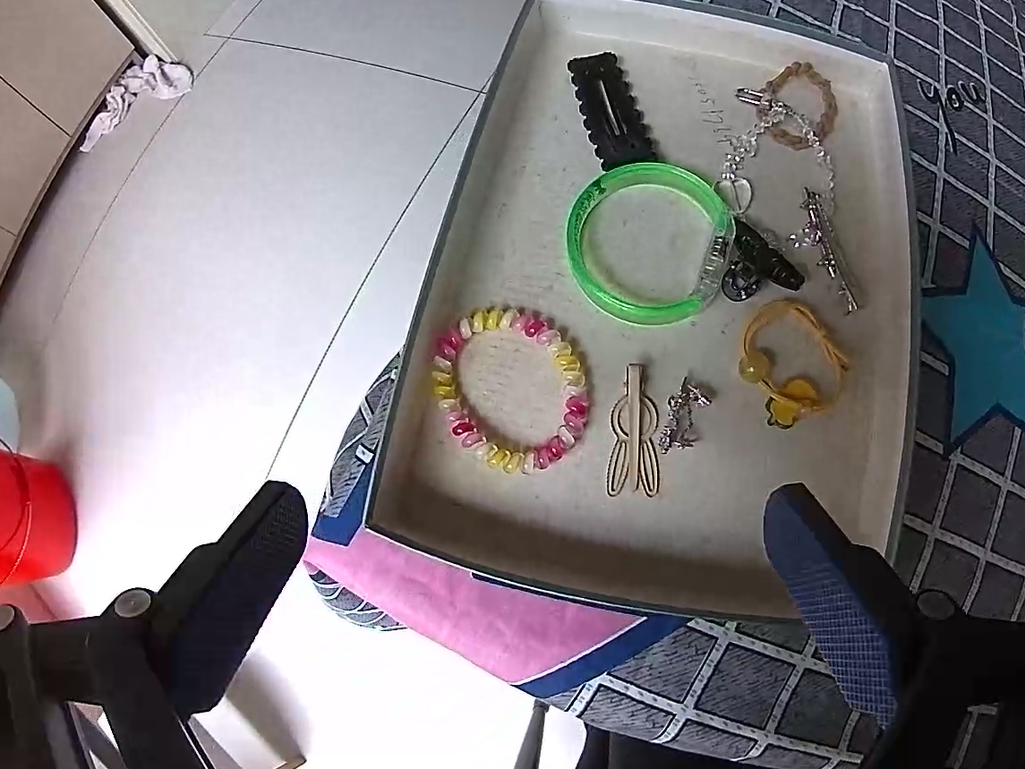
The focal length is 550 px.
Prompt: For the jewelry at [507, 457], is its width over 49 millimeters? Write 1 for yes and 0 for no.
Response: 1

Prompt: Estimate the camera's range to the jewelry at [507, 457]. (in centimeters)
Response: 22.4 centimeters, roughly.

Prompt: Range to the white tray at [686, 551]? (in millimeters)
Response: Its depth is about 214 millimeters.

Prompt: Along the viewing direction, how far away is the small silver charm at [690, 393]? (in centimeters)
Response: Its depth is about 22.8 centimeters.

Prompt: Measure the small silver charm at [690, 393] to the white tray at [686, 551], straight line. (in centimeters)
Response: My estimate is 6.8 centimeters.

